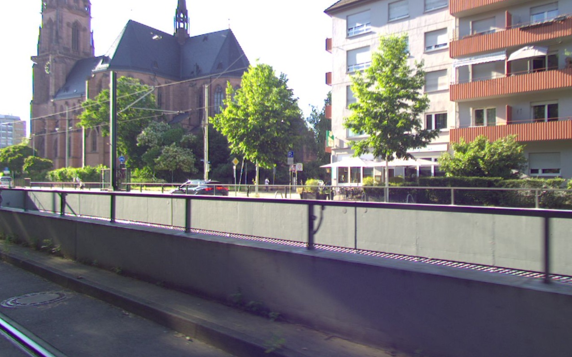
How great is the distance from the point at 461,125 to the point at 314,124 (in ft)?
128

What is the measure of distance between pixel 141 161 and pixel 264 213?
59518 mm

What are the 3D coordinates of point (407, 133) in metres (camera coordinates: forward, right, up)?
(22.23, 6.14, 2.22)

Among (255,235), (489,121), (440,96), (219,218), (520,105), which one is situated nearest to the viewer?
(255,235)

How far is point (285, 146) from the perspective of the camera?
102ft

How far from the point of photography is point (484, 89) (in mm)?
27597

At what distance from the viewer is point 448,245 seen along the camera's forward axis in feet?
36.6

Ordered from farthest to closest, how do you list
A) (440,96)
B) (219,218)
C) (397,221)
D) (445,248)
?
(440,96) → (219,218) → (397,221) → (445,248)

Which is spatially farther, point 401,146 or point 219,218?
point 401,146

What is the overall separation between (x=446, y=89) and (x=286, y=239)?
20597 mm

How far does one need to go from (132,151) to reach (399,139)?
58.5 m

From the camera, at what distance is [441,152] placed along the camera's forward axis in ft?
101

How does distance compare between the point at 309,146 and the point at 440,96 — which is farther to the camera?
the point at 309,146

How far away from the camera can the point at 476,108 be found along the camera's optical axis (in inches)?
1154

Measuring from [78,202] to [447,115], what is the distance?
27.9 m

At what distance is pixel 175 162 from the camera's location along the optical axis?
6059 cm

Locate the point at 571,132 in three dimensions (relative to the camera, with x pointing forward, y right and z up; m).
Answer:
(24.26, 16.09, 2.50)

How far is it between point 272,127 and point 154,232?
12.6 metres

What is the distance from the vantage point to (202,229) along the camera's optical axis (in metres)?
18.4

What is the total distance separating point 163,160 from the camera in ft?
200

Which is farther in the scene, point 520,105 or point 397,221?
point 520,105

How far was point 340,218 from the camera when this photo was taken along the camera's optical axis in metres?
13.5

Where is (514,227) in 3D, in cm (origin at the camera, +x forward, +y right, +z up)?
(1003, 526, -110)
